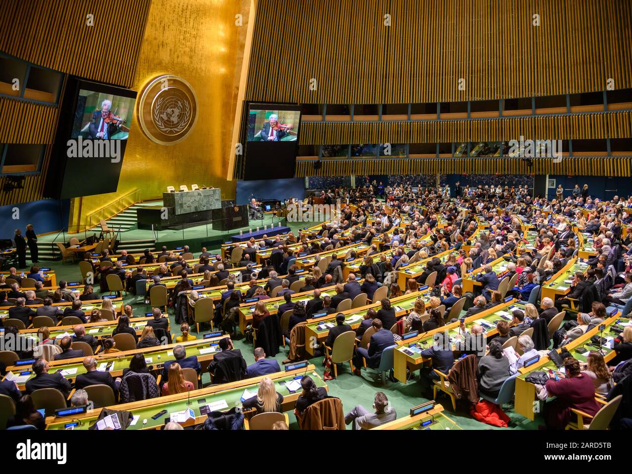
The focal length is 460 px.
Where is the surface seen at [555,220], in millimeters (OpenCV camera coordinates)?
(8840, -612, 17044)

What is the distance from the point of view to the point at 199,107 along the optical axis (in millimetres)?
23690

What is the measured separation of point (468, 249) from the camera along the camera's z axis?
48.4 ft

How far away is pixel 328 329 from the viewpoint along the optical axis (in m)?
7.90

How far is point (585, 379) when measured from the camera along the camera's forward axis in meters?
5.27

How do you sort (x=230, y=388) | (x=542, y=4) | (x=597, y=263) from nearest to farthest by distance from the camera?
(x=230, y=388) → (x=597, y=263) → (x=542, y=4)

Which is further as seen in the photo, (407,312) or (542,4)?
(542,4)

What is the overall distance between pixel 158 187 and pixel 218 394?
18984 mm

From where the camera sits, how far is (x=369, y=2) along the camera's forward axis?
84.5 feet

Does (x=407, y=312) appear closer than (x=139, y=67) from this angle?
Yes

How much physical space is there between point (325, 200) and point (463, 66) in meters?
10.7

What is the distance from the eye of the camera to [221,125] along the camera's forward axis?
82.1ft

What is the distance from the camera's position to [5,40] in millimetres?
12646

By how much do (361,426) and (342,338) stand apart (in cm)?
238

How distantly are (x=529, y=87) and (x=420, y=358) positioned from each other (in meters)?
22.3

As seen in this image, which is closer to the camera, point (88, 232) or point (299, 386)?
point (299, 386)

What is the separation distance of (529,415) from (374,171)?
23523 mm

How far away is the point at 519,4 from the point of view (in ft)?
78.7

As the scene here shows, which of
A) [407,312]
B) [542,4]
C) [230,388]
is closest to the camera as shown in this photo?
[230,388]

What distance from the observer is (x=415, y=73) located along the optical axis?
26.3 meters

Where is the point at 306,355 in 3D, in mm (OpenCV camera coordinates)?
(-169, 2125, 8257)

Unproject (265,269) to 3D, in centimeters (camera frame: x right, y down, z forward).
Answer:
(-136, 87, 1240)

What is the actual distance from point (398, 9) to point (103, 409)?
26498mm
